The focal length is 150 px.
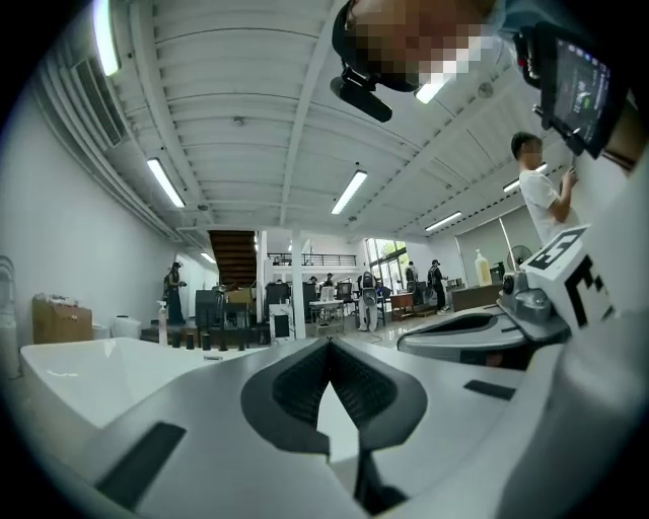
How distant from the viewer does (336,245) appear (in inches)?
213.39

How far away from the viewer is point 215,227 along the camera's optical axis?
10.205 feet

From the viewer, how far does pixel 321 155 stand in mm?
2003

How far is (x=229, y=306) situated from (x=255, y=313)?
893mm

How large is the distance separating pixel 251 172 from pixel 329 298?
311.0cm

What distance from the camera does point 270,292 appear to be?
129.31 inches

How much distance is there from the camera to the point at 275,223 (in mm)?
3568

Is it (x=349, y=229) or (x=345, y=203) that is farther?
(x=349, y=229)

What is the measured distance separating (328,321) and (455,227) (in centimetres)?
512.2

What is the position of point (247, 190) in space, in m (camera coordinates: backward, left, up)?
(-2.534, 1.458, 1.305)

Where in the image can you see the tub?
(91,375)

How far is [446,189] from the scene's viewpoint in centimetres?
267.2

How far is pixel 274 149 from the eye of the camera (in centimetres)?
181.2

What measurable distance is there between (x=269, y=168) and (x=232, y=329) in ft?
9.710

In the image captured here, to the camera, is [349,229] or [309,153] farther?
[349,229]

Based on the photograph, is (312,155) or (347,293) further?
(347,293)

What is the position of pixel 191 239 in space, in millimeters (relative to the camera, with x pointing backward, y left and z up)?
(-3335, 3643, 543)

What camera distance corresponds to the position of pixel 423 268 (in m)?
5.098
